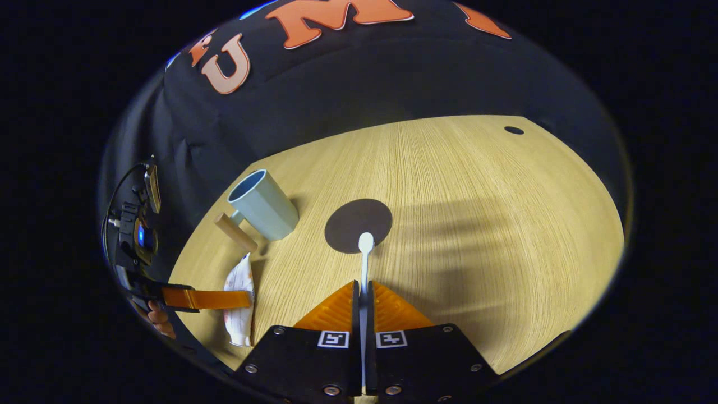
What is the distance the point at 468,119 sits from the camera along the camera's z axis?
0.365m

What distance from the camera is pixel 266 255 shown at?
0.229 metres

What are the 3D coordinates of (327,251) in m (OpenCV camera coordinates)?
(-0.039, 0.060, 0.205)

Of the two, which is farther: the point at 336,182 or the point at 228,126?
the point at 228,126

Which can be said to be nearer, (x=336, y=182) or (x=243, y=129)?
(x=336, y=182)

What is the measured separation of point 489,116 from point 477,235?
43.9 cm

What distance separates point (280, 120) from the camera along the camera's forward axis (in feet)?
1.659

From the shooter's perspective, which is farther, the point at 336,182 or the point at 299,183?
the point at 299,183

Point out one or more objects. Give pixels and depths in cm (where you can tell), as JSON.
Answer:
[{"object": "toothbrush", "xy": [364, 264]}, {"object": "brown coaster", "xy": [358, 224], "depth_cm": 22.3}]

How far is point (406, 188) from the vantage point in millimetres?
248

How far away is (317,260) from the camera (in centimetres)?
19.9

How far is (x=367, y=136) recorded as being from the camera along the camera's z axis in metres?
0.459

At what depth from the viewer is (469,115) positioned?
37.8 centimetres

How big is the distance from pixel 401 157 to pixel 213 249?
457mm

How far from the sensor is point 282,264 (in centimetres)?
20.8

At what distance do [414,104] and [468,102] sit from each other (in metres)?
0.155

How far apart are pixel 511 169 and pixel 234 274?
1.453ft

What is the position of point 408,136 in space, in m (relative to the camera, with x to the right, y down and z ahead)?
(0.110, -0.186, 0.384)
